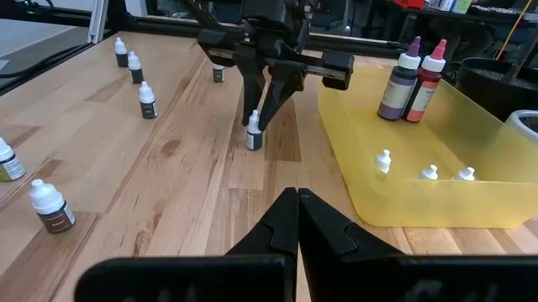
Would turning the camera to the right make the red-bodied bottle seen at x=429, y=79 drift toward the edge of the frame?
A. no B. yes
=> A. no
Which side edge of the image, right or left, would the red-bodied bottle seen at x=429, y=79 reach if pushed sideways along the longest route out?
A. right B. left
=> B. left
